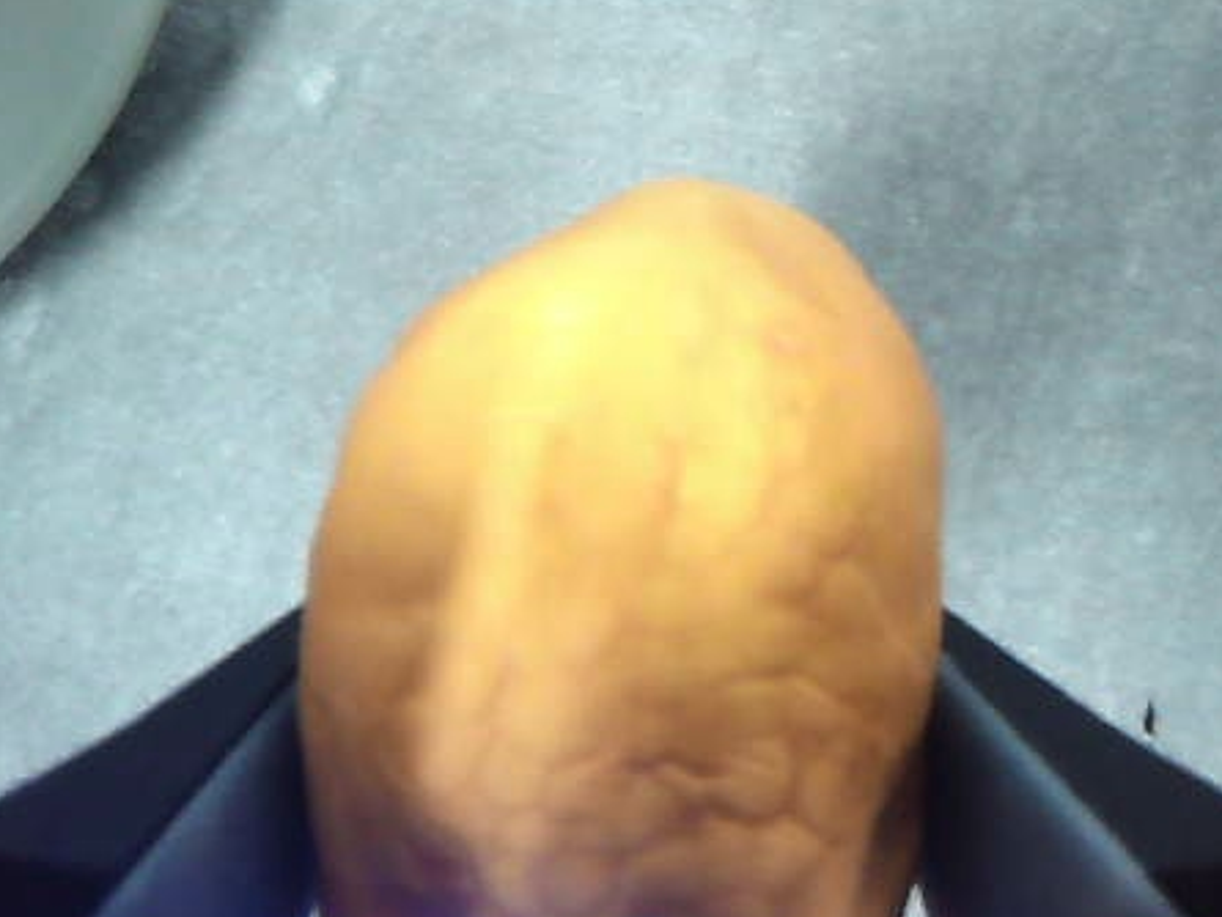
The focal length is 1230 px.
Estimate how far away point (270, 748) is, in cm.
9.8
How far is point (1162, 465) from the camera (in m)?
0.233
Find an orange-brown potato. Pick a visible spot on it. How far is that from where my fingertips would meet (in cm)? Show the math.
Where the fingertips would meet: pixel (619, 613), depth ≈ 13.4 cm
Orange-brown potato: pixel (619, 654), depth ≈ 8.2 cm
Forward = object depth - fingertip depth = 8.2 - 13.4 = -5.2 cm
Right of the fingertips ≈ 0.0 cm
Down from the fingertips ≈ -0.7 cm
Distance = sqrt(forward^2 + right^2 + down^2) = sqrt((-5.2)^2 + 0.0^2 + (-0.7)^2) = 5.2 cm
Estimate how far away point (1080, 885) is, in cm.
8.5
